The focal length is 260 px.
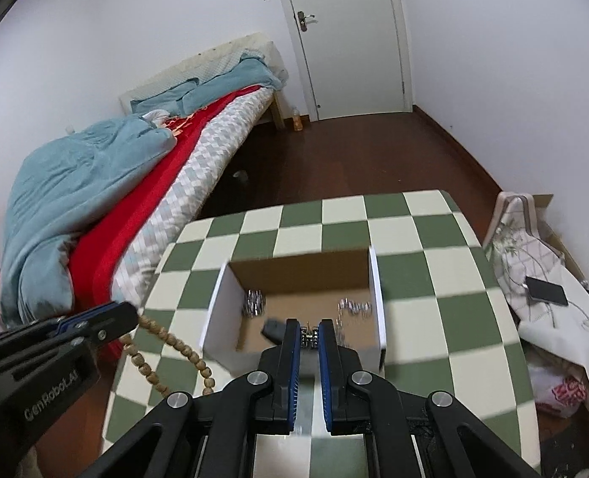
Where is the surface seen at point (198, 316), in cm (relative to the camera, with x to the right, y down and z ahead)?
(-14.0, 10.8, 34.4)

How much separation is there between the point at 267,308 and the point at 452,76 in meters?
1.598

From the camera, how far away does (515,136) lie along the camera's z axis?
2.303 feet

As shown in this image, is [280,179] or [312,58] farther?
[312,58]

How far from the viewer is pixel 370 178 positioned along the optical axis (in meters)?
1.276

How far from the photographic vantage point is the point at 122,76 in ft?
5.620

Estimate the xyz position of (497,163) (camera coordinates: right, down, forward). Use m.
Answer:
(0.928, -0.379, 0.901)

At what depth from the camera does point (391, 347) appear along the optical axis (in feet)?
0.818

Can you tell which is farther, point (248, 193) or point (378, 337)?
point (248, 193)

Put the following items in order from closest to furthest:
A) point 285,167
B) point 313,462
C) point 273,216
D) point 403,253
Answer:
point 313,462 < point 403,253 < point 273,216 < point 285,167

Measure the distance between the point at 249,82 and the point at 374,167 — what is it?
3.420 feet

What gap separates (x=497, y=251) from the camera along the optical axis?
0.544 meters

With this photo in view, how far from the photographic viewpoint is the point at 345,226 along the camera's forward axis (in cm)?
40.6

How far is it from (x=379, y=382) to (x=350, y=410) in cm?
1.3

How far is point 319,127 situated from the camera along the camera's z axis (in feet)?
6.531

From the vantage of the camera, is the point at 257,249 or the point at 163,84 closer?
the point at 257,249

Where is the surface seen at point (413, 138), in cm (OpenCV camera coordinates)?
(79.9, -70.8, 155.4)

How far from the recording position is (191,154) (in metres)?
0.804

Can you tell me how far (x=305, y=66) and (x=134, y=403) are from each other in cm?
224.1

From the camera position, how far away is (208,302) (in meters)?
0.358

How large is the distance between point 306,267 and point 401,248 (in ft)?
0.477

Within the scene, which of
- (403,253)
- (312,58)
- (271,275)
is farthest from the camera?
(312,58)

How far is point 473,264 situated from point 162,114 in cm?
206.7
